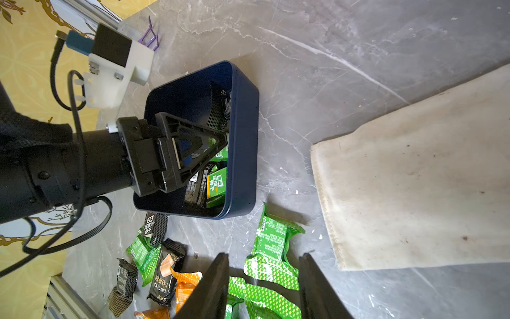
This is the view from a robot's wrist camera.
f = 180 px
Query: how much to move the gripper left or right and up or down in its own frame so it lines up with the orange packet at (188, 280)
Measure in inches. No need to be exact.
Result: 4in left and 7in down.
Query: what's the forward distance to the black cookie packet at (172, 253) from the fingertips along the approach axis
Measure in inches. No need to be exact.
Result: 5in.
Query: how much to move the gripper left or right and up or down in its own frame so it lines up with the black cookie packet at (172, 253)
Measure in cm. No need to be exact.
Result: 14cm left and 16cm down.
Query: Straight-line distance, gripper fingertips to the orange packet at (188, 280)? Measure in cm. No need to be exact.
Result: 22cm.
